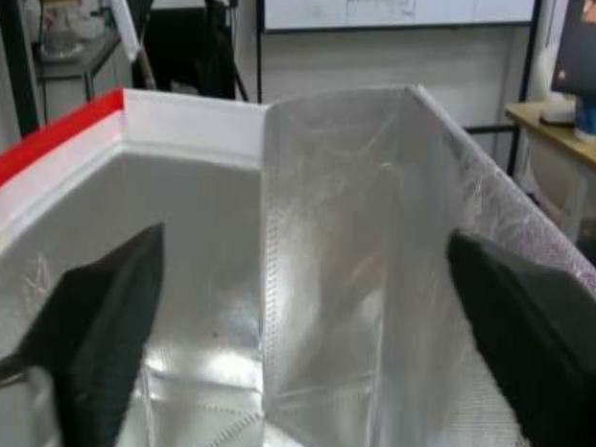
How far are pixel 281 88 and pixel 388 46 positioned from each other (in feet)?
2.02

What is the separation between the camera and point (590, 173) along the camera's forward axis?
113.0cm

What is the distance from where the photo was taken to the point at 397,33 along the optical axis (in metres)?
2.61

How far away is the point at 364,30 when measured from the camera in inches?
94.42

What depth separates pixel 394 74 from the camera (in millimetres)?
2695

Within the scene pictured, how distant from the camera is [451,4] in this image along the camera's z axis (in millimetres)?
2448

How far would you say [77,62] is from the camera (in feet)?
5.35

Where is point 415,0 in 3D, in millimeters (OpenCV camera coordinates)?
(587, -847, 2396)

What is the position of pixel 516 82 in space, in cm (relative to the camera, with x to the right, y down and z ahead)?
(131.8, -63.9, 289.7)

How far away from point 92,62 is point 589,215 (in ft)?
5.31

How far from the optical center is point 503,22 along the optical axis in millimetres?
2560

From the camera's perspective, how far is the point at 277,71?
2533 mm

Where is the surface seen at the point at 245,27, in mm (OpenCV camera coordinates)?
(-268, -740, 2324)

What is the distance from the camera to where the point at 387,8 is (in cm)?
237.6
